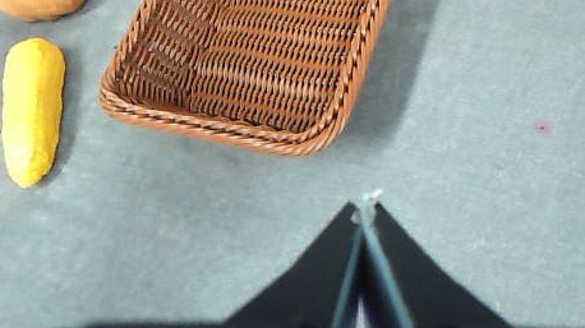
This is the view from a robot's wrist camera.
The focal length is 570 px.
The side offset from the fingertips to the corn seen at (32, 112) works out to 27 cm to the left.
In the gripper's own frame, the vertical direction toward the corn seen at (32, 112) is down.
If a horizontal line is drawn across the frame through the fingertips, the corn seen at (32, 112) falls above it.
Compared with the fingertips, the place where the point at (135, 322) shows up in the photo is lower.
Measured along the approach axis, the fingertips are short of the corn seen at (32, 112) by 31 cm.
